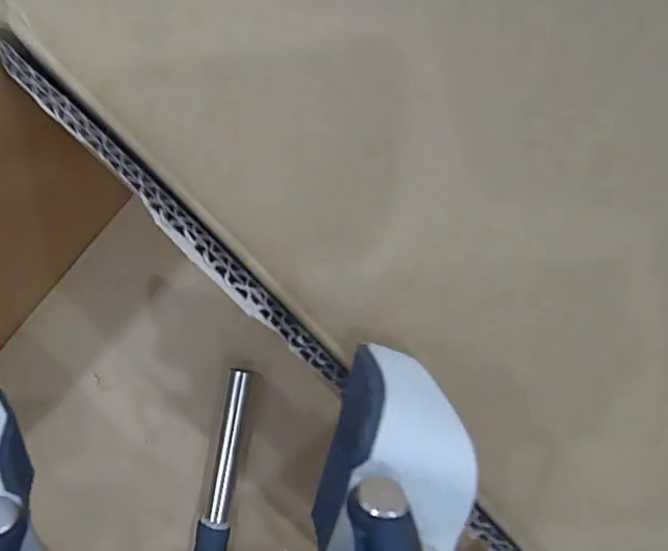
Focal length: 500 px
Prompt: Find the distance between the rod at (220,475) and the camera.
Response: 25.5cm

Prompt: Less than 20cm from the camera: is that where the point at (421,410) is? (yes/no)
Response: Yes

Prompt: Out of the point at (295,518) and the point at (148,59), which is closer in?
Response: The point at (148,59)

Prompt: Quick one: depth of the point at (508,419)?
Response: 11.6cm

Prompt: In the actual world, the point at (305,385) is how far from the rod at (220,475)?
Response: 6.8cm

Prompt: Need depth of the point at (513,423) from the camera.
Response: 11.6cm

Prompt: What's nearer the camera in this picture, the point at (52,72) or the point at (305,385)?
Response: The point at (52,72)

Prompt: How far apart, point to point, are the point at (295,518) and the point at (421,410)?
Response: 21.2cm

